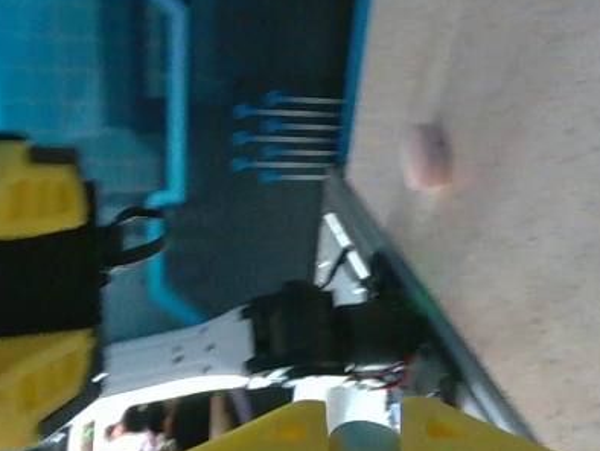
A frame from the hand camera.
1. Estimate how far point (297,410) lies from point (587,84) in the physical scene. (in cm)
31.2 centimetres
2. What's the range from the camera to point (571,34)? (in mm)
337 millimetres
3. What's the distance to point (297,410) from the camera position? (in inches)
3.4 inches
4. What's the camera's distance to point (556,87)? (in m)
0.352 metres
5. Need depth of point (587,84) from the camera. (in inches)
12.9 inches
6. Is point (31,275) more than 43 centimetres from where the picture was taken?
no
